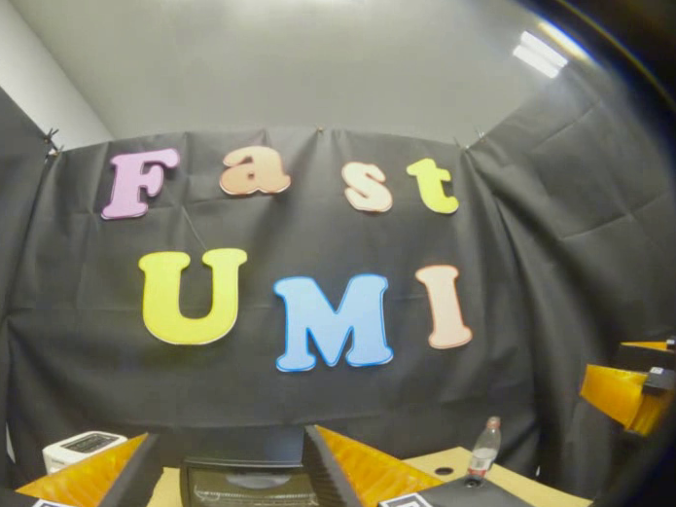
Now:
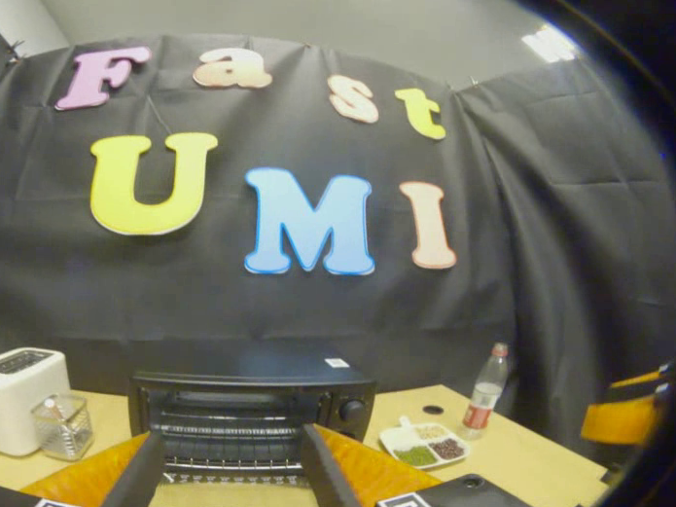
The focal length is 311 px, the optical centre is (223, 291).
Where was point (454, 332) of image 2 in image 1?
[472, 400]
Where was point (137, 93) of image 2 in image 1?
[172, 203]
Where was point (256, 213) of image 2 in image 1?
[284, 320]
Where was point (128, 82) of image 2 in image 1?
[163, 190]
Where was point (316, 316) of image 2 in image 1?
[340, 403]
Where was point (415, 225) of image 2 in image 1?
[431, 310]
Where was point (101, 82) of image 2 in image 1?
[139, 190]
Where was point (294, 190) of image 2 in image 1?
[317, 295]
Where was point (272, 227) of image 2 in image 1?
[299, 332]
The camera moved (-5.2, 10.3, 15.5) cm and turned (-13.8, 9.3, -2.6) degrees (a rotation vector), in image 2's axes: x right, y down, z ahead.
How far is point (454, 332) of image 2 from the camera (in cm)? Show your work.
In image 1: (472, 400)
Lens distortion: too large to triangulate
Depth by eye ~ 79.1 cm
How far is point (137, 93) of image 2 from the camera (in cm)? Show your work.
In image 1: (172, 203)
Lens distortion: too large to triangulate
Depth by eye ~ 78.2 cm
